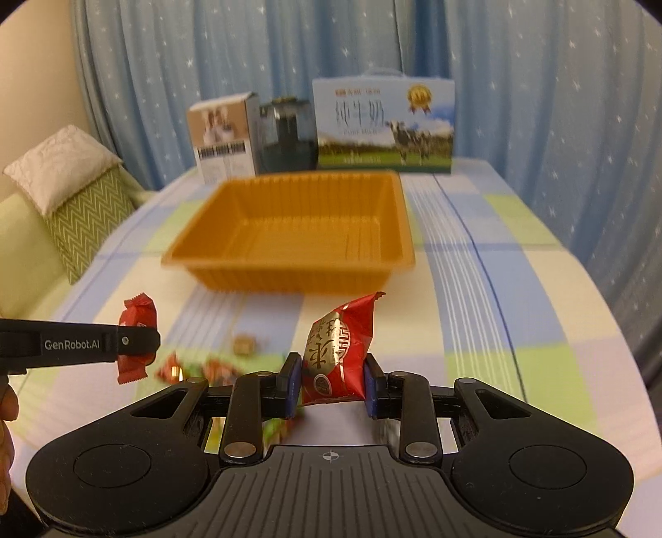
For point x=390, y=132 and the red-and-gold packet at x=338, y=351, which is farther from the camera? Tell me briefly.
Comparing the red-and-gold packet at x=338, y=351 and point x=390, y=132, the more distant object is point x=390, y=132.
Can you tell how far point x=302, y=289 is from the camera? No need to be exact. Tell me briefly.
Seen from the camera, point x=302, y=289 lies at a depth of 34 centimeters.
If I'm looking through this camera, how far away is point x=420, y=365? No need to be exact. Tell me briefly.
The estimated depth of point x=420, y=365 from the camera is 27 centimeters.
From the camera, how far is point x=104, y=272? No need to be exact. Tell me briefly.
The range from the camera to point x=104, y=272 is 43 centimeters.
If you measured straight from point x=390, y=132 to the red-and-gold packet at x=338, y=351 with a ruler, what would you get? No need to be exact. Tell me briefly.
The vector from point x=390, y=132 to the red-and-gold packet at x=338, y=351 has a length of 55 centimeters.
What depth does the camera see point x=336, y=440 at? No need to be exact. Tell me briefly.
From where the picture was taken, point x=336, y=440 is about 22 centimeters away.
